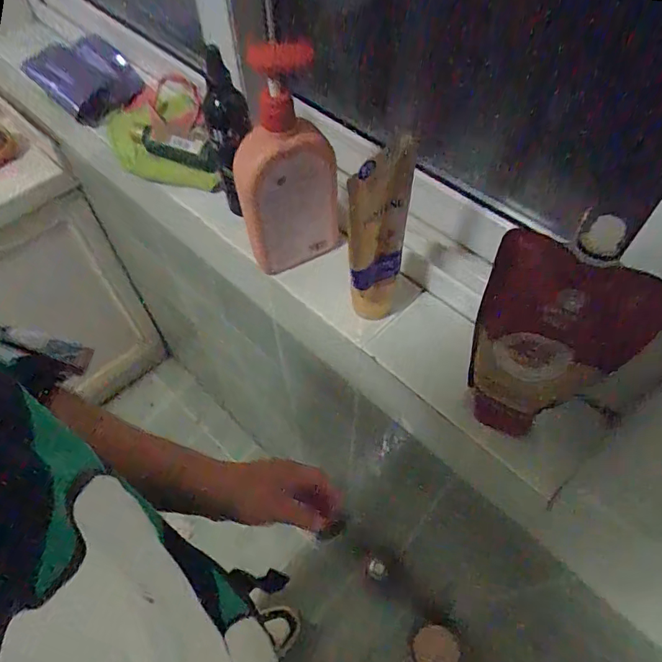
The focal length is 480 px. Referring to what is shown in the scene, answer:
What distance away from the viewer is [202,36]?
1.833ft

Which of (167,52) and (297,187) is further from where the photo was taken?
(167,52)

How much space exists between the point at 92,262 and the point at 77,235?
0.068 meters

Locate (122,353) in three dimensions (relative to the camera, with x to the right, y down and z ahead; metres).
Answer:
(-0.569, 0.062, 1.315)

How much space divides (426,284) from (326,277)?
0.114 m

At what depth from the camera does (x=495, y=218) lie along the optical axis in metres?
0.491

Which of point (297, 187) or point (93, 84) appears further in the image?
point (93, 84)

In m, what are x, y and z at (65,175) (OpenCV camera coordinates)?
(-0.514, -0.300, 0.949)

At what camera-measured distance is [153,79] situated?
27.12 inches

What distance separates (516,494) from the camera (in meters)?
0.798

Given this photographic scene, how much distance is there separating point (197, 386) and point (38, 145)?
0.764 m

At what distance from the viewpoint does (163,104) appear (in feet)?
2.252

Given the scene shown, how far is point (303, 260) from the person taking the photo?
56.3cm

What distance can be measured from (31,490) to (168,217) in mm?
562

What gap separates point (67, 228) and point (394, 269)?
33.24 inches

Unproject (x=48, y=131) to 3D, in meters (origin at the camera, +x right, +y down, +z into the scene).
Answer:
(-0.511, -0.359, 0.891)

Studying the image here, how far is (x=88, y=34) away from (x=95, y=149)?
15.9cm

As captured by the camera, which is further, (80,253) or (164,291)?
(80,253)

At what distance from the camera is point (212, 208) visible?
24.24 inches

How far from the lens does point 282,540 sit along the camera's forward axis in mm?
1191

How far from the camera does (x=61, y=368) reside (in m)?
0.421

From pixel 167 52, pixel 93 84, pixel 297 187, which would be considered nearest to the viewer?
pixel 297 187

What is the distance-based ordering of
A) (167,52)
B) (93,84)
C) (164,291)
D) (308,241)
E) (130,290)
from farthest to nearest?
(130,290), (164,291), (93,84), (167,52), (308,241)
